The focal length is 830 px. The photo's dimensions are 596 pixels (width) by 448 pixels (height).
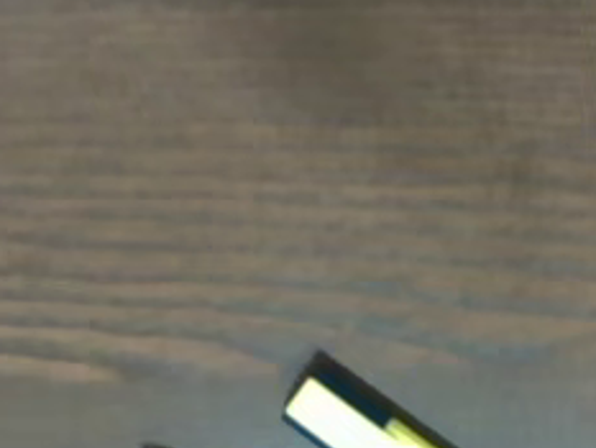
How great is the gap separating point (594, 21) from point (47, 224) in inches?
8.90

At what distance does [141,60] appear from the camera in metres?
0.336

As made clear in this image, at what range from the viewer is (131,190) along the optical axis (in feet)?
1.089

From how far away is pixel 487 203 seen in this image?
0.315m

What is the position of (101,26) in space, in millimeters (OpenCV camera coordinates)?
(-74, -76, 340)

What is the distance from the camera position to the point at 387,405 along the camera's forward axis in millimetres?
312

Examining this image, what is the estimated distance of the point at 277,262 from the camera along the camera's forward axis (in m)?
0.323

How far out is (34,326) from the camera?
332 millimetres

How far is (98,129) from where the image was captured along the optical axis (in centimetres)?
33.6

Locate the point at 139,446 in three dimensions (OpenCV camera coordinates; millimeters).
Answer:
(-58, 84, 323)

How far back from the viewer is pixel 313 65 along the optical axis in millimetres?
328

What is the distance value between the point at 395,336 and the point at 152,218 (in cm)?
10.3

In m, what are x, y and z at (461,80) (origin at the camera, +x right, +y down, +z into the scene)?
(0.064, -0.056, 0.320)

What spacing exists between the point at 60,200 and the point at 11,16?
0.075 metres

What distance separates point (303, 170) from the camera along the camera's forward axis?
0.325 metres

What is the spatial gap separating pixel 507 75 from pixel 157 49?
0.136 metres

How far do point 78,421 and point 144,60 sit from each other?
0.140m

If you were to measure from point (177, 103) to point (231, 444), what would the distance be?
5.19 inches
